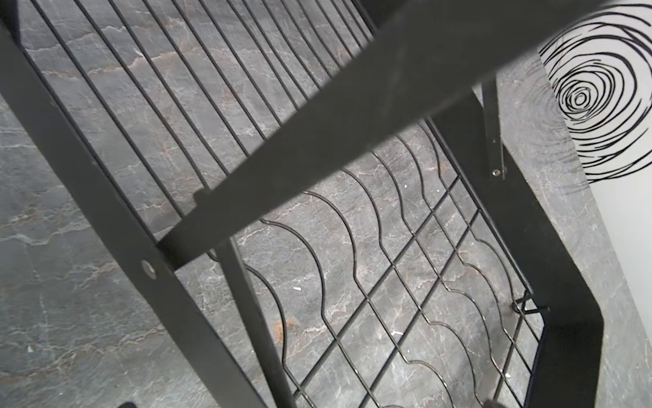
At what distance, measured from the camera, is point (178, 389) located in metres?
0.174

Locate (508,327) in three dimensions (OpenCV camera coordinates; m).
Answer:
(0.172, 0.110, 0.347)

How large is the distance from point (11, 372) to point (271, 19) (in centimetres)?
25.5

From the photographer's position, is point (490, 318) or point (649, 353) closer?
point (490, 318)

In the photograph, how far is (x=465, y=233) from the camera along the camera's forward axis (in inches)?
12.89

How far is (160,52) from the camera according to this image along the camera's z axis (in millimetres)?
217

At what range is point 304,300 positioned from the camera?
22.7 cm

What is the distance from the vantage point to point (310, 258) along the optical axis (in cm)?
23.8

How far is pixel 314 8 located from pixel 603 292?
534mm

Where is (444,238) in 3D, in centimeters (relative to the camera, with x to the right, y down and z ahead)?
(10.5, 2.9, 32.6)

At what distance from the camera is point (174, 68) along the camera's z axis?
0.220 meters

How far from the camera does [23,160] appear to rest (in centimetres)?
16.5

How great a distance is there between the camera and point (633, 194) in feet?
2.081

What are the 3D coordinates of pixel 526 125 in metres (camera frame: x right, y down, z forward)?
(0.294, -0.108, 0.545)

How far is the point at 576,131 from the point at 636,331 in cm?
33.7

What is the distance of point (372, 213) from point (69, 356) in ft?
0.664

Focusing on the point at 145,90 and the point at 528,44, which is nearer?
the point at 528,44

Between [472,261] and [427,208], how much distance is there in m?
0.068

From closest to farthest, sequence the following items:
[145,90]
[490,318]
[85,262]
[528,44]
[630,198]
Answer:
[528,44]
[85,262]
[145,90]
[490,318]
[630,198]

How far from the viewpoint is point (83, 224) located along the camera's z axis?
0.563ft

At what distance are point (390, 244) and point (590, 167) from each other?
59.8 cm

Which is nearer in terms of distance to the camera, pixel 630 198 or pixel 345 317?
pixel 345 317

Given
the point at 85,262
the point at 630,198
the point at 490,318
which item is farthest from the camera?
the point at 630,198
